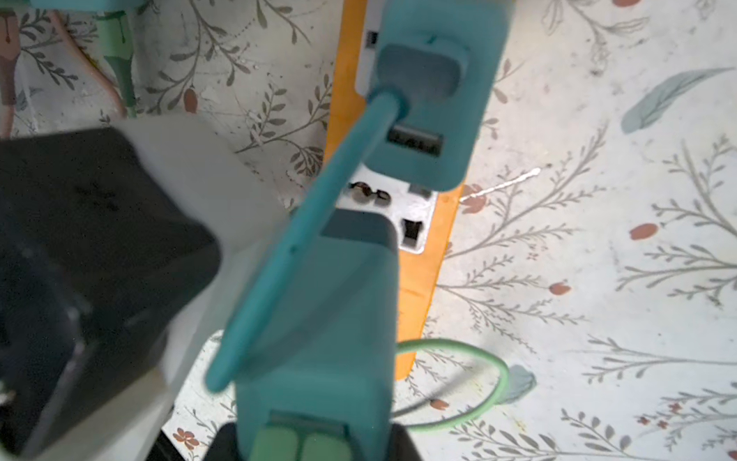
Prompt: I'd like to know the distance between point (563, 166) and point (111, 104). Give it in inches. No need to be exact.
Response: That's roughly 8 inches.

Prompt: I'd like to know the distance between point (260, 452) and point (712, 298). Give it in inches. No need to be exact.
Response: That's roughly 7 inches.

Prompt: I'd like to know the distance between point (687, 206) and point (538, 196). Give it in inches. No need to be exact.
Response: That's roughly 2 inches.

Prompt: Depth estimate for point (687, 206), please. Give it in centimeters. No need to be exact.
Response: Somewhere near 18 centimeters.

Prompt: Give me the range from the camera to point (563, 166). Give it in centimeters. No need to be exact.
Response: Close to 18 centimeters.

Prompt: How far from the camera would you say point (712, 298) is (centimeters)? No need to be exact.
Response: The depth is 19 centimeters.

